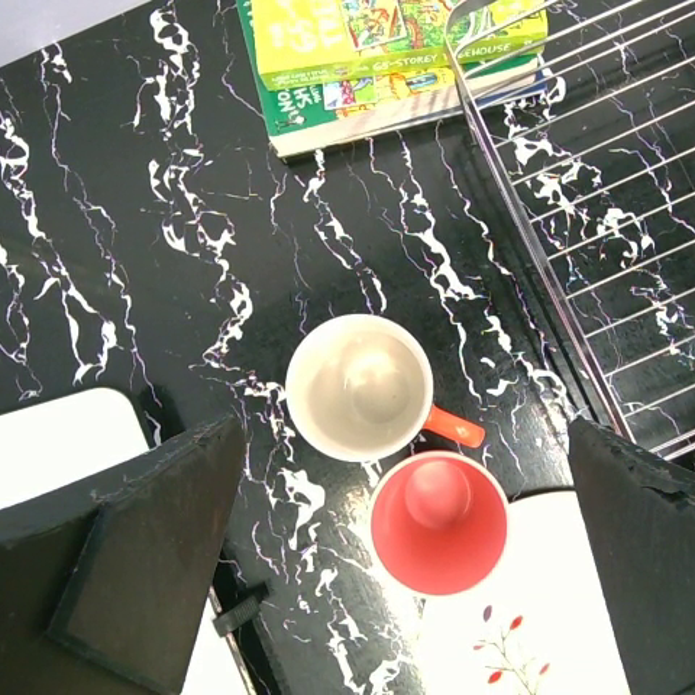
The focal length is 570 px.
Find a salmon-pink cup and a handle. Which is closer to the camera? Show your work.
Salmon-pink cup: at (437, 520), depth: about 40.1 cm
Handle: at (442, 423), depth: about 32.1 cm
Compare the depths: 32.1 < 40.1
Answer: handle
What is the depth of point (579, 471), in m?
0.139
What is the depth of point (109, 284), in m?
0.434
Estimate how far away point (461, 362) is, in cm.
41.5
